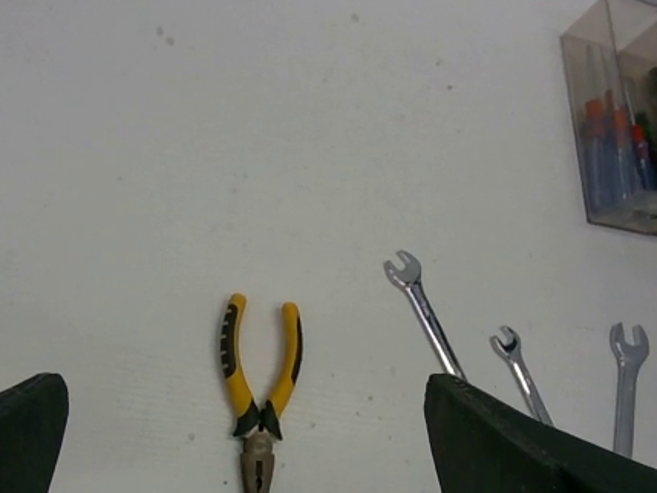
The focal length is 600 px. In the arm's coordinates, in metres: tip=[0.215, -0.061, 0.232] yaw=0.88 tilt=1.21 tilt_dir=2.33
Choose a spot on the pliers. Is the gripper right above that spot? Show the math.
Pliers: at (258, 423)
Going straight down, the gripper lands at: (145, 462)
Gap right in the image ≈ 0.070 m
Gap up in the image ≈ 0.025 m
Image right, in the arm's axes = (cos(yaw), sin(yaw)) = (cos(0.88), sin(0.88)) = (0.637, 0.771)
Image up, in the arm's axes = (-sin(yaw), cos(yaw)) = (-0.771, 0.637)
Move = gap right * image right + gap up * image up = 0.070 * (0.637, 0.771) + 0.025 * (-0.771, 0.637) = (0.025, 0.070) m
New position = tip + move = (0.215, -0.061) + (0.025, 0.070) = (0.240, 0.009) m
Distance to move = sqrt(0.025^2 + 0.070^2) = 0.074 m
Lined up (within 0.02 m)? 0.074 >= 0.02, so no
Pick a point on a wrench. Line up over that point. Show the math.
Wrench: at (405, 274)
Going straight down, the gripper lands at: (145, 462)
Gap right in the image ≈ 0.189 m
Gap up in the image ≈ 0.145 m
Image right, in the arm's axes = (cos(yaw), sin(yaw)) = (cos(0.88), sin(0.88)) = (0.637, 0.771)
Image up, in the arm's axes = (-sin(yaw), cos(yaw)) = (-0.771, 0.637)
Move = gap right * image right + gap up * image up = 0.189 * (0.637, 0.771) + 0.145 * (-0.771, 0.637) = (0.009, 0.238) m
New position = tip + move = (0.215, -0.061) + (0.009, 0.238) = (0.224, 0.177) m
Distance to move = sqrt(0.009^2 + 0.238^2) = 0.238 m
Lined up to begin with (within 0.02 m)? 0.238 >= 0.02, so no
